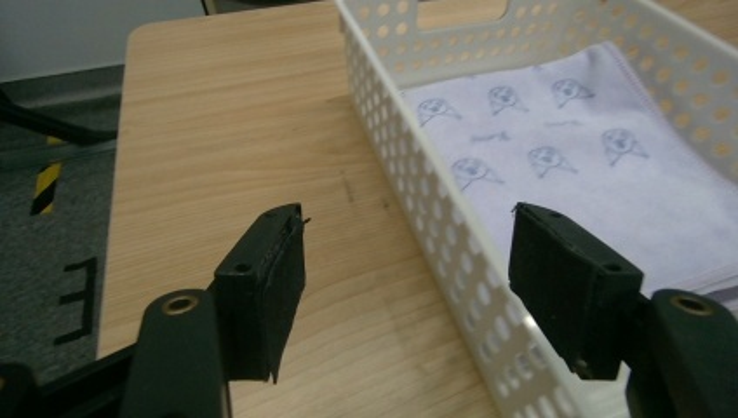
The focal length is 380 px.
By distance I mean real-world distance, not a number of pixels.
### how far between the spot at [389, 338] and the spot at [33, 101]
About 1582 mm.

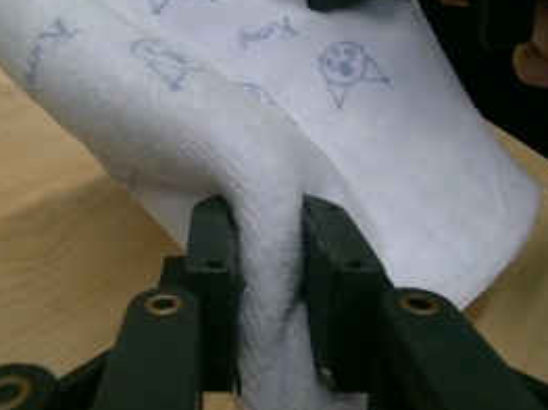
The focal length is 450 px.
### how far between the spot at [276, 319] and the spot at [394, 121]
About 130 mm.

